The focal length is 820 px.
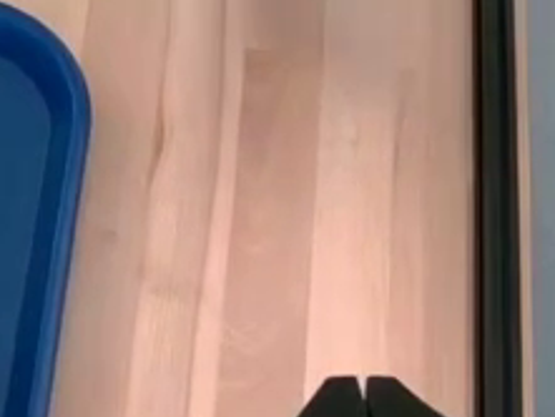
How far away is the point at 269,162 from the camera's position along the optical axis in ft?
1.566

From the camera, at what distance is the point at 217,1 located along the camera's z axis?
507mm

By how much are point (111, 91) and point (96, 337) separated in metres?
0.142

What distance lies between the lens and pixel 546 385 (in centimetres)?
127.9

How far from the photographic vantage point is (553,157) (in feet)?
4.709

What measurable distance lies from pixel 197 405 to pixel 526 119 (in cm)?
26.7

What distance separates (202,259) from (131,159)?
69mm

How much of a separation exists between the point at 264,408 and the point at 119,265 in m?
0.109

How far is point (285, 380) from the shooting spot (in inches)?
17.10

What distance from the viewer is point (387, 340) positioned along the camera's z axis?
17.92 inches

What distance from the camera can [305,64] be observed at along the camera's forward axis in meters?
0.505

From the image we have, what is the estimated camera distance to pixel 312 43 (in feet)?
1.679

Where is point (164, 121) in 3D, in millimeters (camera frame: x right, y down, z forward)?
(-64, -48, 471)

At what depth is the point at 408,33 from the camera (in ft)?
1.740

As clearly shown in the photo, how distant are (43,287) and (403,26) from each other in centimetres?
27.8

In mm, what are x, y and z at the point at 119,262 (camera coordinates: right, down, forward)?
(-84, 29, 436)

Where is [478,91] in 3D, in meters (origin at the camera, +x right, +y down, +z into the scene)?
(0.126, -0.072, 0.524)
